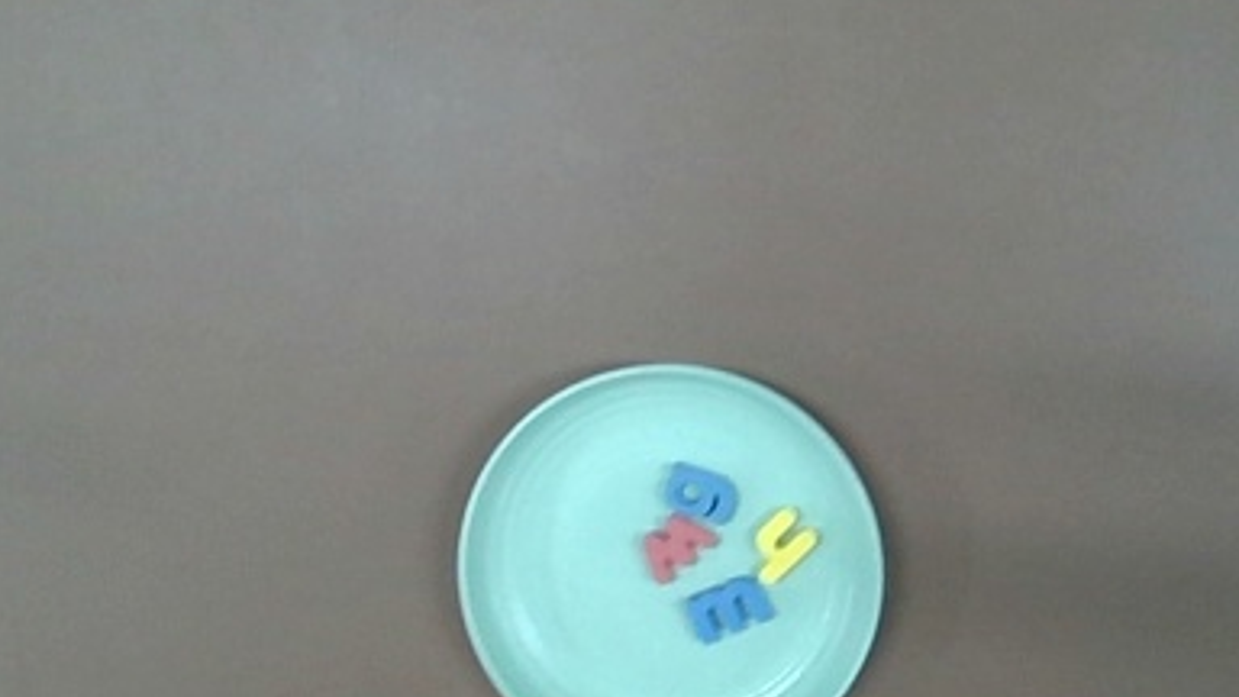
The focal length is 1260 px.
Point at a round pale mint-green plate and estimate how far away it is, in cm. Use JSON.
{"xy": [592, 646], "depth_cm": 61.7}
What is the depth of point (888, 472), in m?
0.60
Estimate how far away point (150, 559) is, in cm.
63.4
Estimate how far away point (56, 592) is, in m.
0.64
